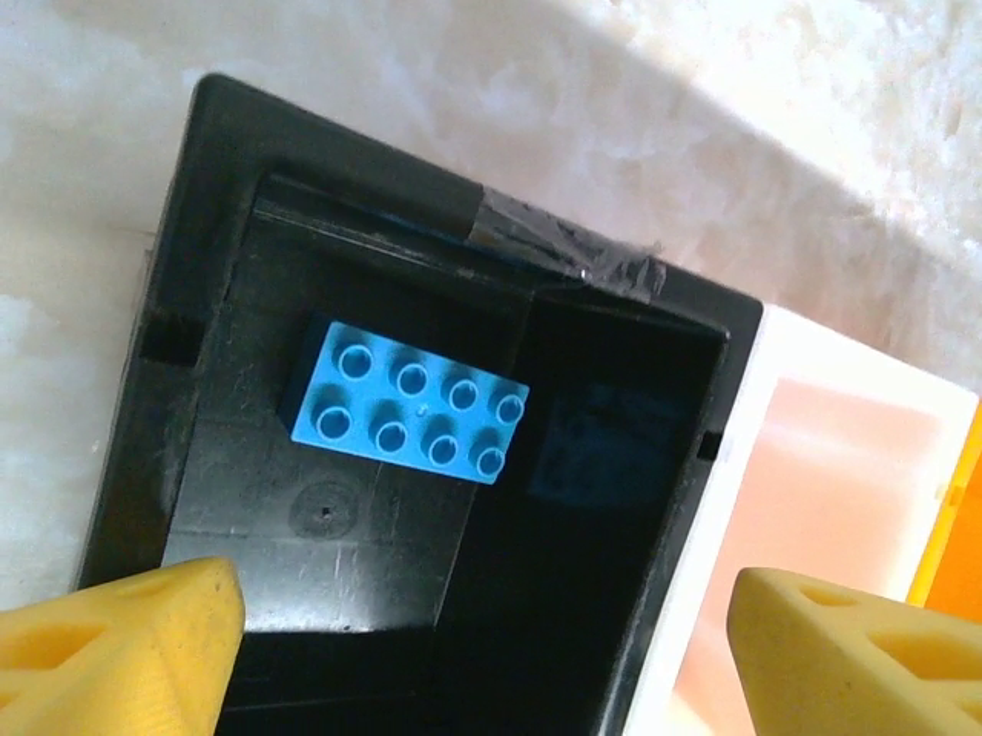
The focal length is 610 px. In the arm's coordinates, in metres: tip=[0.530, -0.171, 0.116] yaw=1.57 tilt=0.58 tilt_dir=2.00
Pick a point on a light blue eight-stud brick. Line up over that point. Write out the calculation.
Light blue eight-stud brick: pixel (413, 404)
Where the gripper would land: (341, 455)
Error right in the picture ≈ 0.020 m
Error up in the picture ≈ 0.011 m
Picture right, in the arm's axes = (cos(yaw), sin(yaw)) = (cos(1.57), sin(1.57)) = (0.001, 1.000)
Picture up, in the arm's axes = (-sin(yaw), cos(yaw)) = (-1.000, 0.001)
Move = error right × picture right + error up × picture up = 0.020 × (0.001, 1.000) + 0.011 × (-1.000, 0.001) = (-0.011, 0.020) m
New position = tip + move = (0.530, -0.171) + (-0.011, 0.020) = (0.519, -0.151) m
Distance to move = √((-0.011)² + 0.020²) = 0.023 m
Already lined up (within 0.02 m)? 0.023 ≥ 0.02, so no
